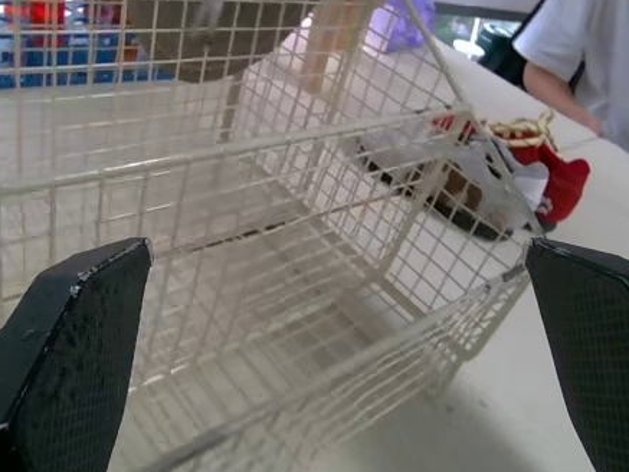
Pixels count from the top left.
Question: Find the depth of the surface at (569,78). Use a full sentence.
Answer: Relative to the camera, the surface at (569,78) sits at a depth of 1062 mm.

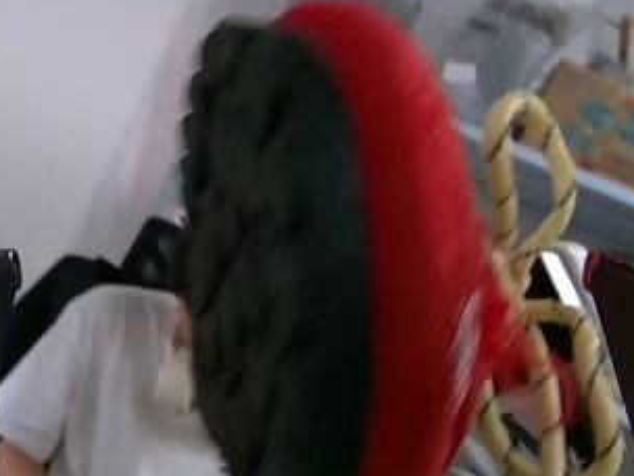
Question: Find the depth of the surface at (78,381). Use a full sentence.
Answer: Relative to the camera, the surface at (78,381) sits at a depth of 1086 mm.

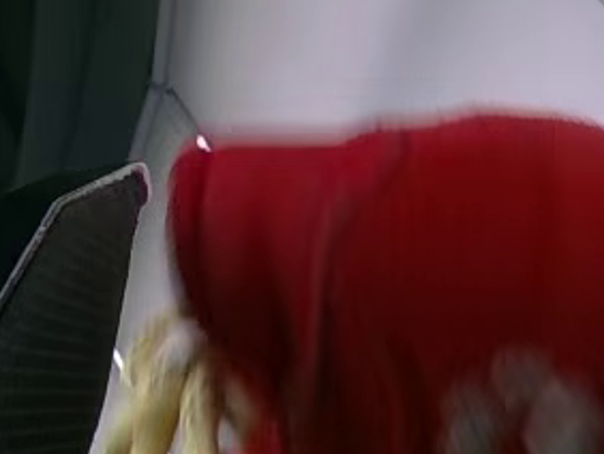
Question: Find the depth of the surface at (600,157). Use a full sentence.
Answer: Relative to the camera, the surface at (600,157) sits at a depth of 87 mm.

